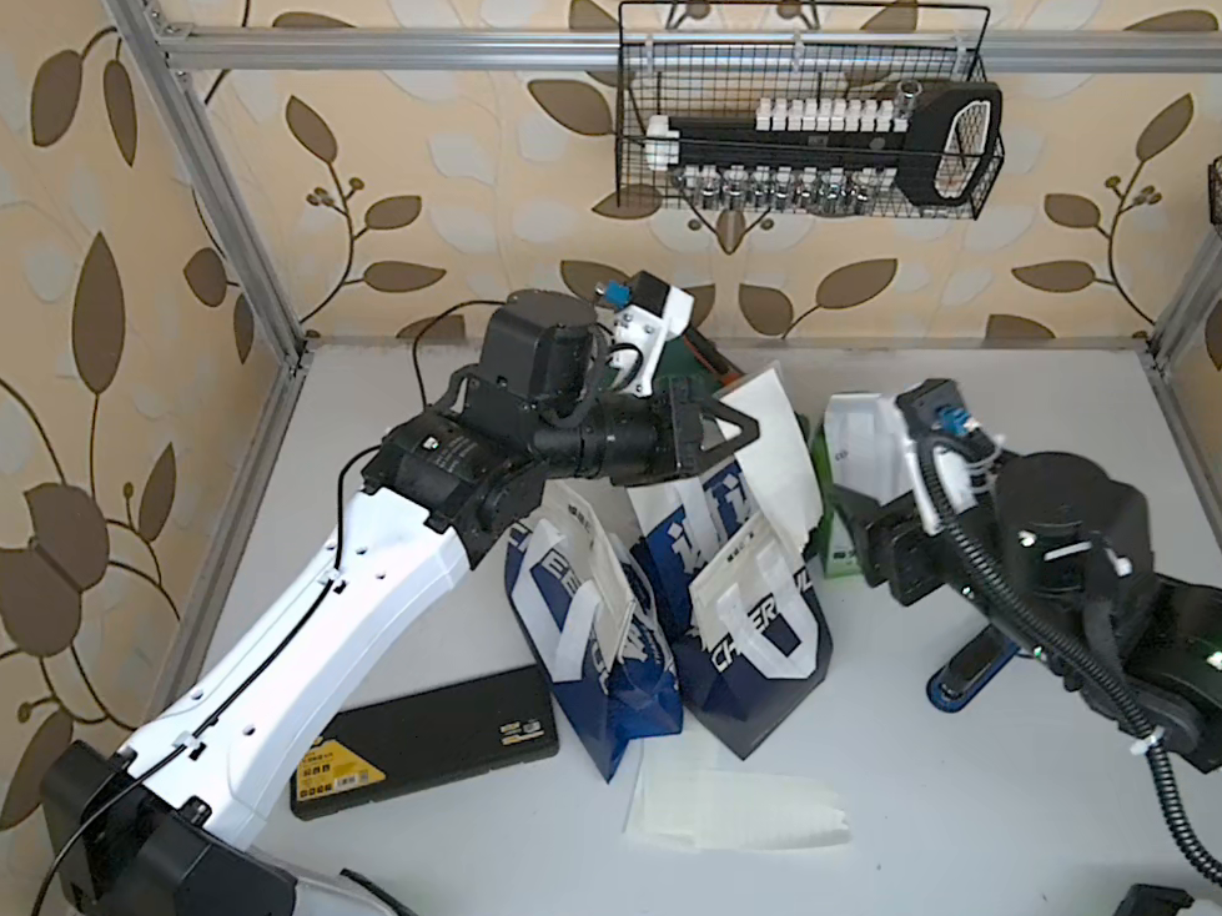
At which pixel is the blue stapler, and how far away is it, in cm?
(953, 688), 90.9 cm
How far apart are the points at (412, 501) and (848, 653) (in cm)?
58.2
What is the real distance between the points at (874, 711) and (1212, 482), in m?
0.576
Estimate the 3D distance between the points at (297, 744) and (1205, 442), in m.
1.142
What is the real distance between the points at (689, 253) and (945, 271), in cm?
33.1
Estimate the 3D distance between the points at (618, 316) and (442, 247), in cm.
58.1
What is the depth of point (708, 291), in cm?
119.8
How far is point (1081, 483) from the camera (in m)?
0.467
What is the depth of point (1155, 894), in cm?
67.8
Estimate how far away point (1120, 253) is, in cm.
115.3
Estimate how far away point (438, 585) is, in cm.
49.9
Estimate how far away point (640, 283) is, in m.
0.645
